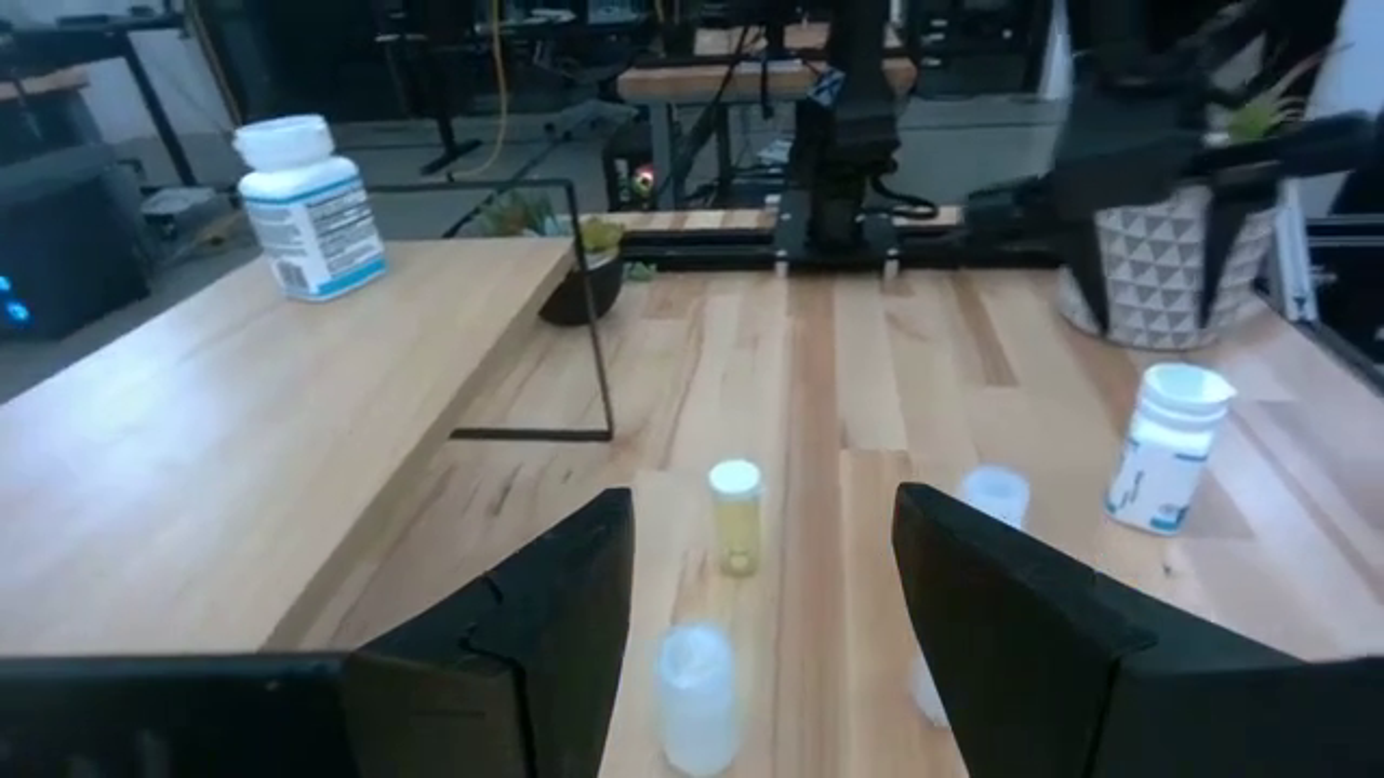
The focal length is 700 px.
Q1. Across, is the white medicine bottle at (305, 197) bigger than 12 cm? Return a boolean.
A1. False

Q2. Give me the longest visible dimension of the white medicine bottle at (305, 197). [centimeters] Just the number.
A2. 8.7

